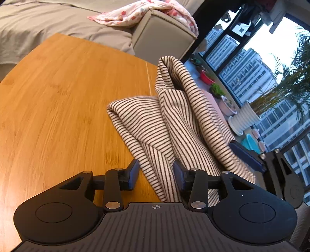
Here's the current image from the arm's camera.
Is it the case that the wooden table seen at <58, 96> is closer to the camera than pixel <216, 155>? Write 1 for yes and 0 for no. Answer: 0
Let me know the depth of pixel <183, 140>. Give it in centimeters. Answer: The camera is separated from pixel <183, 140> by 14.6 cm.
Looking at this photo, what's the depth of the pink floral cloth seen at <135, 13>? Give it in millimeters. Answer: The camera sees the pink floral cloth seen at <135, 13> at a depth of 556 mm.
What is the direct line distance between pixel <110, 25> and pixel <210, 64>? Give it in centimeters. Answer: In the real scene, pixel <110, 25> and pixel <210, 64> are separated by 282.2 cm, point to point.
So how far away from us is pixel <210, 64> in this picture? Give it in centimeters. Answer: From where the picture was taken, pixel <210, 64> is about 283.2 cm away.
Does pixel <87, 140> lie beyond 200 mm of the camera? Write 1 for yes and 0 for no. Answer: 0
